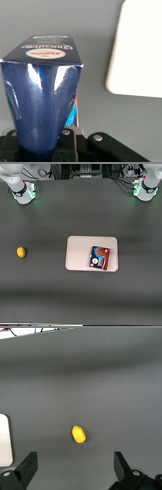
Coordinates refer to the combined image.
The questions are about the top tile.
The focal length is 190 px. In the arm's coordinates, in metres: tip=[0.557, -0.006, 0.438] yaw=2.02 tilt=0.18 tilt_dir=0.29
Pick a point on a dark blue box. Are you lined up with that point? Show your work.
Dark blue box: at (41, 95)
Where the gripper would land: (54, 38)
Error right in the image ≈ 0.006 m (as if seen from straight overhead; perspective puts the point's pixel left of the landing spot)
Error up in the image ≈ 0.054 m (as if seen from straight overhead; perspective puts the point's pixel below the landing spot)
Image right, in the arm's axes = (cos(yaw), sin(yaw)) = (cos(2.02), sin(2.02)) = (-0.434, 0.901)
Image up, in the arm's axes = (-sin(yaw), cos(yaw)) = (-0.901, -0.434)
Move = error right · image right + error up · image up = 0.006 · (-0.434, 0.901) + 0.054 · (-0.901, -0.434) = (-0.051, -0.018) m
New position = tip + move = (0.557, -0.006) + (-0.051, -0.018) = (0.506, -0.024) m
Length of the move = √((-0.051)² + (-0.018)²) = 0.054 m
Lined up (within 0.02 m)? 0.054 ≥ 0.02, so no
